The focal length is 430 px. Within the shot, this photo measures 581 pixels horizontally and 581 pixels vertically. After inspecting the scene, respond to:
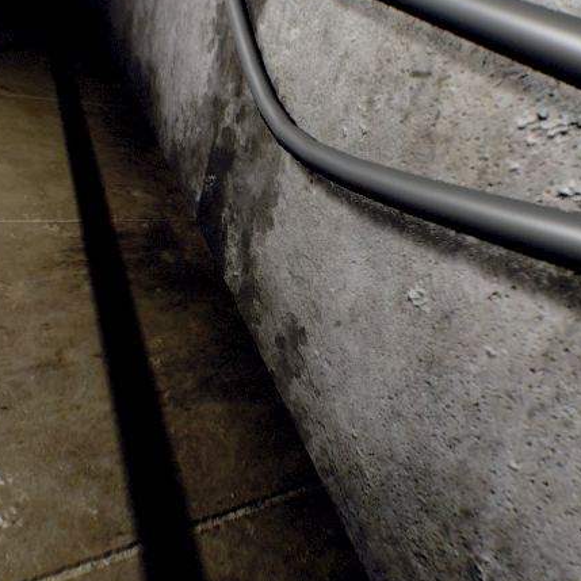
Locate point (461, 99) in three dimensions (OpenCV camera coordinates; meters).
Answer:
(0.30, -0.34, 0.75)

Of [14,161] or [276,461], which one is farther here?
[14,161]

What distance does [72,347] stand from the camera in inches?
51.7

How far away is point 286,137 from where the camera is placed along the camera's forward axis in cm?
105

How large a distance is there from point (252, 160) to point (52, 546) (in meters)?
1.18

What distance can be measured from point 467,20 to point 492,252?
14.3 inches

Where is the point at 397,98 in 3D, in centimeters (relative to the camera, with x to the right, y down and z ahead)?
(22, -40, 88)

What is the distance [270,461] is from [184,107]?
5.30ft

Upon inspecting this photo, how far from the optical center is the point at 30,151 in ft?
6.51

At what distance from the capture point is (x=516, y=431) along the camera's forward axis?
76 centimetres

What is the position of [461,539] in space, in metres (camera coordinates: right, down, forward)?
(0.31, 0.46, 0.89)

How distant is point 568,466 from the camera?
0.70m

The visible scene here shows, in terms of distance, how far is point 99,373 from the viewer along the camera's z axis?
1.28 m

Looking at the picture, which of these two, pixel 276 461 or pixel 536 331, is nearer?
pixel 536 331

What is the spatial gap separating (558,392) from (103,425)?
105 centimetres

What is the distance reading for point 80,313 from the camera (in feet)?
4.63

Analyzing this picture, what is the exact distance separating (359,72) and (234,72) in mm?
722

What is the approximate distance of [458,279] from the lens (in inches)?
32.1

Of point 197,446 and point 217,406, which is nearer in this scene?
point 197,446

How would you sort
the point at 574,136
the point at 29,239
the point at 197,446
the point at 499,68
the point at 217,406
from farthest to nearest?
the point at 29,239 → the point at 217,406 → the point at 197,446 → the point at 499,68 → the point at 574,136

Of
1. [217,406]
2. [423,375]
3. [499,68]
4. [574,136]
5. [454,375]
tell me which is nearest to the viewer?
[574,136]

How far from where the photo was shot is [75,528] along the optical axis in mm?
1000

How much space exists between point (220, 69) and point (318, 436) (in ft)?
4.49
